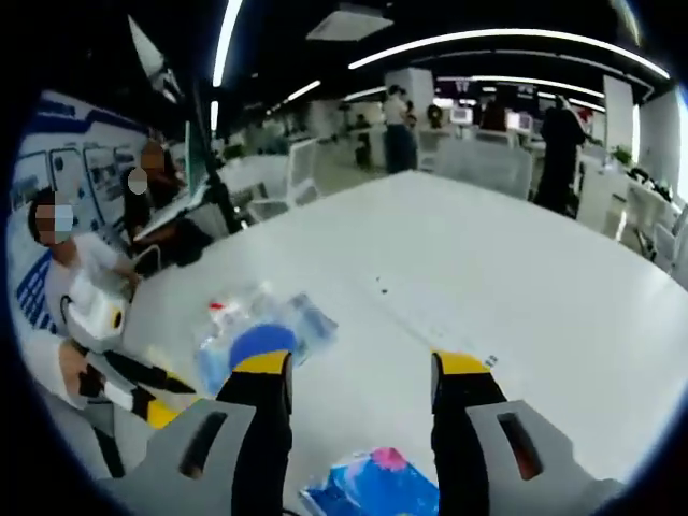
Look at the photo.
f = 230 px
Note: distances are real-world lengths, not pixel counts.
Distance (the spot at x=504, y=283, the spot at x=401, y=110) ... 3.45 metres.
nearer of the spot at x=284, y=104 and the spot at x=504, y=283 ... The spot at x=504, y=283.
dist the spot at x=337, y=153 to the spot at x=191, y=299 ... 4.64 metres.
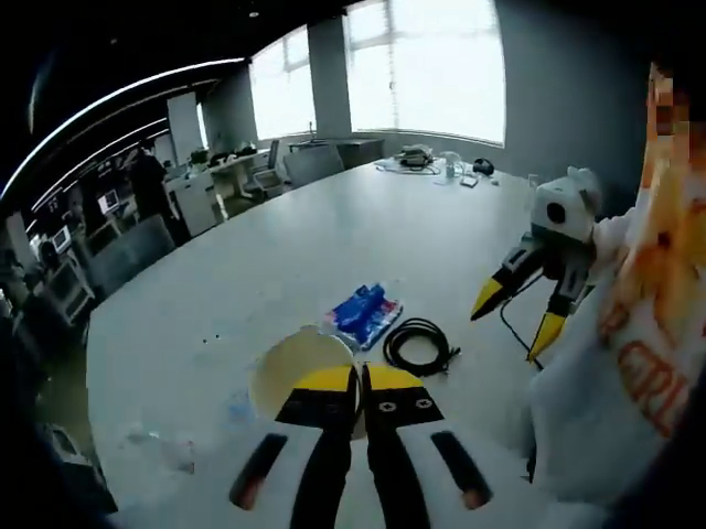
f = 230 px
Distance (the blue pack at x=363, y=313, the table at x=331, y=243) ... 0.31 metres.
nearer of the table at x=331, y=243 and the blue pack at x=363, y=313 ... The blue pack.
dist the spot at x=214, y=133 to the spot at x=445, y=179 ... 5.98 metres.
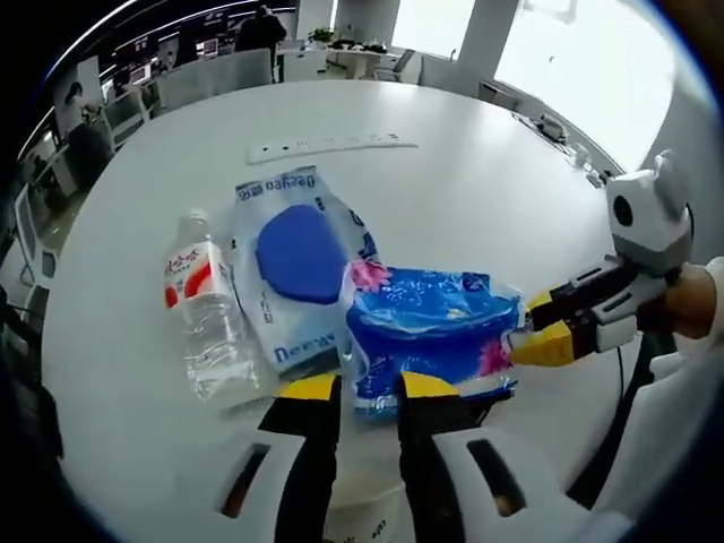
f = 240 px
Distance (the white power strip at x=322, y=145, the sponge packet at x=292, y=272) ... 0.25 metres.
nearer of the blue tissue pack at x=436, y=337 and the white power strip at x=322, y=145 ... The blue tissue pack.
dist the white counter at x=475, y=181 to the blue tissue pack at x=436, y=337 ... 0.31 metres.
